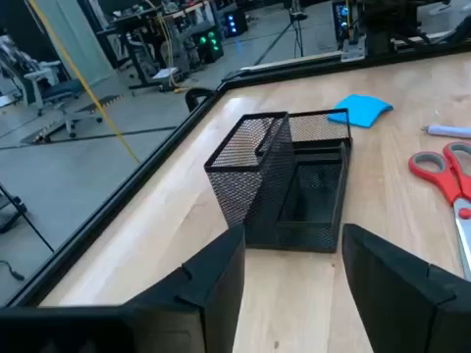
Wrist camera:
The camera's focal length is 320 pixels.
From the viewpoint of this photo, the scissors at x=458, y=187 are 0.31 m away.
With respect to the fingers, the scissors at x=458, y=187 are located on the right.
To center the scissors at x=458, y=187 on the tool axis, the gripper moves 0.18 m to the right and 0.06 m down.
